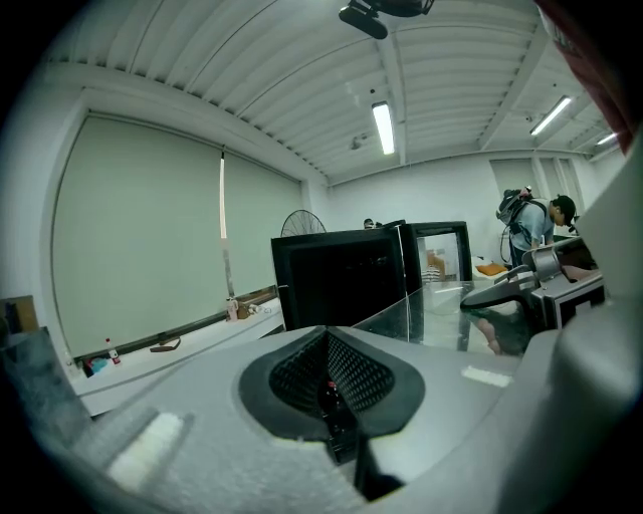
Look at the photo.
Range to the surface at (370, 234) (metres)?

0.41 m.

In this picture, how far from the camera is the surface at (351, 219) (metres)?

3.69 m.

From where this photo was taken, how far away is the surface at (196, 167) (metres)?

1.31 m.

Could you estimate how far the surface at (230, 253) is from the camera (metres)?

1.71 m.

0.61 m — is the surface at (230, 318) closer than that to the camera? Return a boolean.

False

